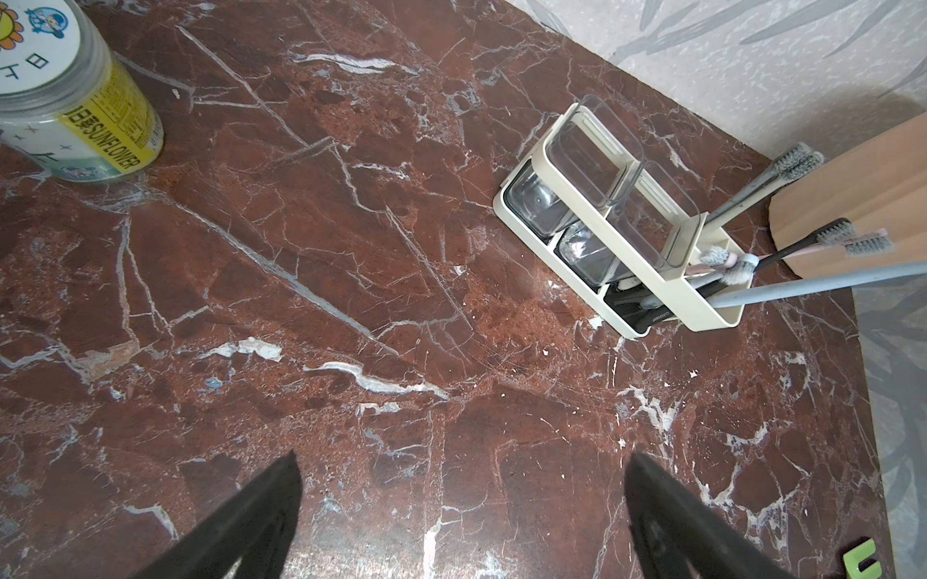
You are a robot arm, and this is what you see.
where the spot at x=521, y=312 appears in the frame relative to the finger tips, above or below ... above
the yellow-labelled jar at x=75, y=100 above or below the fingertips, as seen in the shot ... above
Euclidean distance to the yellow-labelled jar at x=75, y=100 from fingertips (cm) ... 28.4
